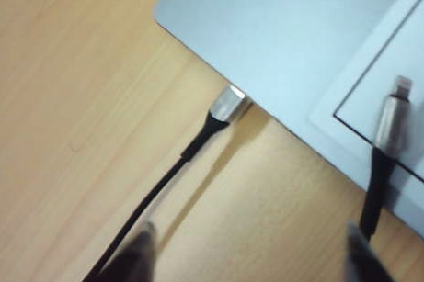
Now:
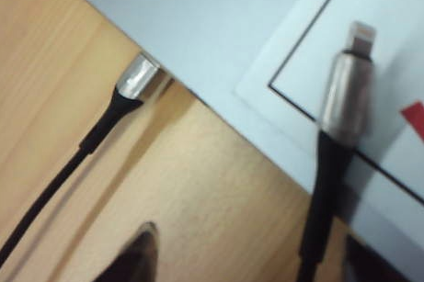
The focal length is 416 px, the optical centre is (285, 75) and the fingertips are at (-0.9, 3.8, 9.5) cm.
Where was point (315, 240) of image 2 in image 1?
[370, 219]
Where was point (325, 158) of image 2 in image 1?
[376, 166]
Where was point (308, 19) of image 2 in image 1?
[362, 70]
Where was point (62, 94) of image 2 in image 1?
[155, 115]
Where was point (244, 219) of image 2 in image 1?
[309, 211]
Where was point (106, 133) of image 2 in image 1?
[200, 146]
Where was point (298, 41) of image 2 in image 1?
[355, 85]
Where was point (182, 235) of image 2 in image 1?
[260, 223]
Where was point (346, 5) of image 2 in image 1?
[390, 62]
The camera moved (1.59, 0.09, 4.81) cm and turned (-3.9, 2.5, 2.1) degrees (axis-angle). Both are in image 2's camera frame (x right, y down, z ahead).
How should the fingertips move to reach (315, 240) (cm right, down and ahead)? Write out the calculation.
Same point in image 1: (370, 219)
Lens distortion: small
Corrected for the turn = (370, 219) rotated by (3.9, -2.5, -2.1) degrees = (354, 184)
Disparity in y = 184 - 240 = -56 px
Pixels from centre = 184 - 75 = 109 px
Depth = (focal length · move down - pixels from centre · move ahead) / disparity = (416 · 0.09 - 109 · 4.81) / (-56) = (37.44 - 524.29) / (-56) = -486.85 / (-56) = 8.7 cm
Right of the camera = (x - centre x) · depth / focal length = (315 - 285) · 8.7 / 416 = 0.6 cm
Down from the camera = (y - centre y) · depth / focal length = (240 - 75) · 8.7 / 416 = 3.5 cm
From the fingertips = (right, down, depth) - fingertips = (0.6, 3.5, 8.7) - (-0.9, 3.8, 9.5) = (1.5, -0.3, -0.8) cm
Between the fingers? yes
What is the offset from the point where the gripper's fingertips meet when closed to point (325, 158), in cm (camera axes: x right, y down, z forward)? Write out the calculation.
Same point in image 1: (376, 166)
Lens distortion: small
Corrected for the turn = (376, 166) rotated by (3.9, -2.5, -2.1) degrees = (359, 133)
Disparity in x = 359 - 325 = 34 px
Pixels from centre = 359 - 285 = 74 px
Depth = (focal length · move right - pixels from centre · move ahead) / disparity = (416 · 1.59 - 74 · 4.81) / 34 = (661.44 - 355.94) / 34 = 305.5 / 34 = 9.0 cm
Right of the camera = (x - centre x) · depth / focal length = (325 - 285) · 9.0 / 416 = 0.9 cm
Down from the camera = (y - centre y) · depth / focal length = (158 - 75) · 9.0 / 416 = 1.8 cm
From the fingertips = (right, down, depth) - fingertips = (0.9, 1.8, 9.0) - (-0.9, 3.8, 9.5) = (1.8, -2.0, -0.5) cm
Between the fingers? no
